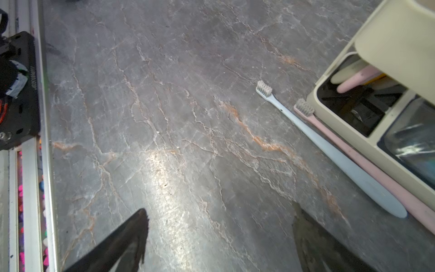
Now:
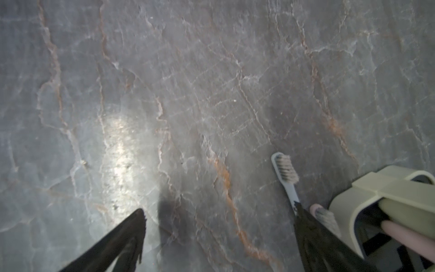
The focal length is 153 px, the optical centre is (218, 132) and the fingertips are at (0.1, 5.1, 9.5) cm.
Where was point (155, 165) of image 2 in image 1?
[193, 120]
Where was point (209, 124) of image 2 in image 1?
[215, 89]
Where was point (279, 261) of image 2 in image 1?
[287, 146]
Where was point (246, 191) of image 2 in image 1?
[248, 114]
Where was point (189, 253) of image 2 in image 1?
[227, 159]
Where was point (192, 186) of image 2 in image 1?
[217, 123]
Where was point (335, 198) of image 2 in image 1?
[308, 96]
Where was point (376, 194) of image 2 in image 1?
[325, 76]
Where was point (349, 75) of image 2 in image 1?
[284, 32]
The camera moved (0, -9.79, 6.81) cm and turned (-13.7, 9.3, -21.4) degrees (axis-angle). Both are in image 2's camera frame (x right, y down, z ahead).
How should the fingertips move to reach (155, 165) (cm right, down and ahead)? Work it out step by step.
Match in image 1: (193, 120)
Lens distortion: small
With the camera's turn undone = (193, 120) rotated by (13.7, -9.3, 21.4) degrees = (179, 67)
Disparity in y = 67 − 165 = -98 px
Pixels from centre = 67 − 132 = -65 px
Depth = (focal length × move down − pixels from centre × move ahead) / disparity = (153 × (-9.79) − (-65) × 6.81) / (-98) = (-1497.87 − (-442.65)) / (-98) = -1055.22 / (-98) = 10.8 cm
Right of the camera = (x − centre x) × depth / focal length = (155 − 218) × 10.8 / 153 = -4.4 cm
Down from the camera = (y − centre y) × depth / focal length = (165 − 132) × 10.8 / 153 = 2.3 cm
Offset = (right, down, depth) − fingertips = (-4.4, 2.3, 10.8) − (0.1, 5.1, 9.5) = (-4.5, -2.8, 1.3) cm
Between the fingers? no
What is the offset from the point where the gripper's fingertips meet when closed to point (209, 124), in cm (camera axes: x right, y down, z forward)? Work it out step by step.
Match in image 1: (215, 89)
Lens distortion: small
With the camera's turn undone = (215, 89) rotated by (13.7, -9.3, 21.4) degrees = (214, 43)
Disparity in y = 43 − 124 = -81 px
Pixels from centre = 43 − 132 = -89 px
Depth = (focal length × move down − pixels from centre × move ahead) / disparity = (153 × (-9.79) − (-89) × 6.81) / (-81) = (-1497.87 − (-606.09)) / (-81) = -891.78 / (-81) = 11.0 cm
Right of the camera = (x − centre x) × depth / focal length = (209 − 218) × 11.0 / 153 = -0.6 cm
Down from the camera = (y − centre y) × depth / focal length = (124 − 132) × 11.0 / 153 = -0.6 cm
Offset = (right, down, depth) − fingertips = (-0.6, -0.6, 11.0) − (0.1, 5.1, 9.5) = (-0.7, -5.7, 1.5) cm
Between the fingers? no
